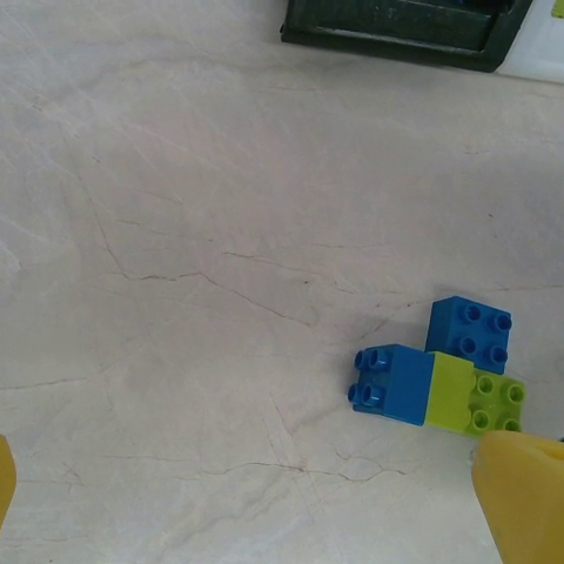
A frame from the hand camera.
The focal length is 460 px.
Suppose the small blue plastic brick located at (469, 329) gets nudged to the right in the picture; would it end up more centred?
no
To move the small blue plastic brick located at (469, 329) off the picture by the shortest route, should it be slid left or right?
right
